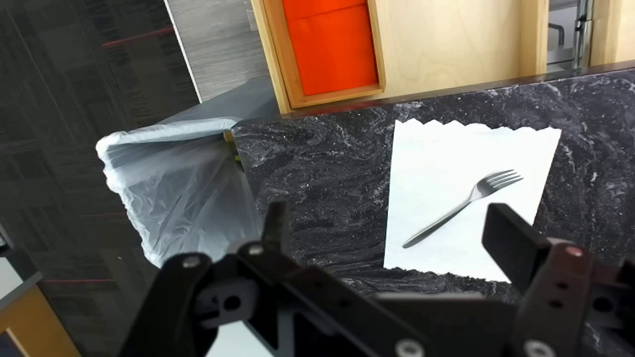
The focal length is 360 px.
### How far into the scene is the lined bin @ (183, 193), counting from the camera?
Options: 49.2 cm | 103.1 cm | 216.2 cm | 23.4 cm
103.1 cm

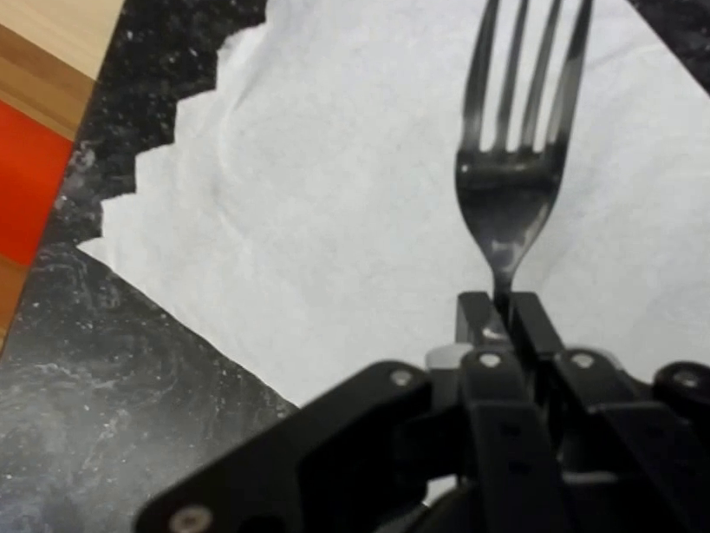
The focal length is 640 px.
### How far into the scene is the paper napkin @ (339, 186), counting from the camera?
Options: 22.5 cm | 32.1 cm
22.5 cm

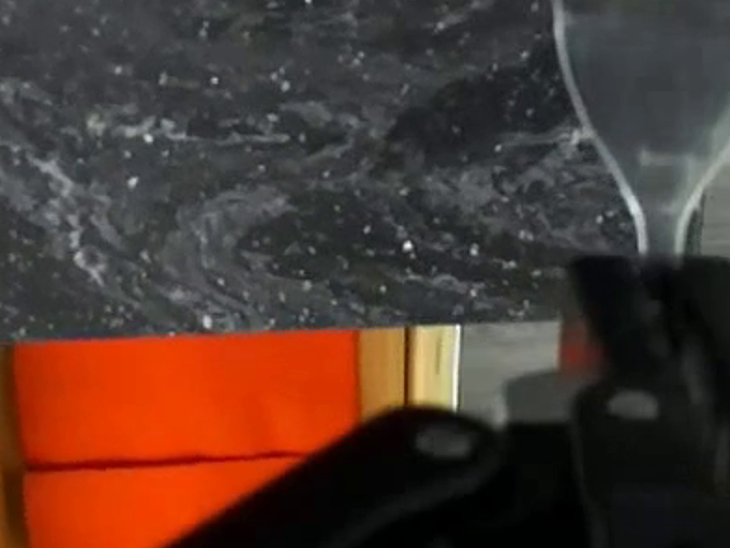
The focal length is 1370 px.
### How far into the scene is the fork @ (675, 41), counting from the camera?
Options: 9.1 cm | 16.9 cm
16.9 cm

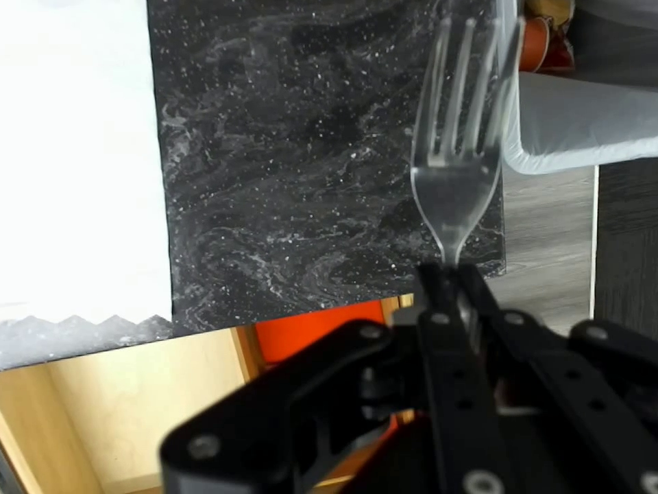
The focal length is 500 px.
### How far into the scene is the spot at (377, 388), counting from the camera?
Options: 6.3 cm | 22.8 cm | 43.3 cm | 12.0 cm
12.0 cm

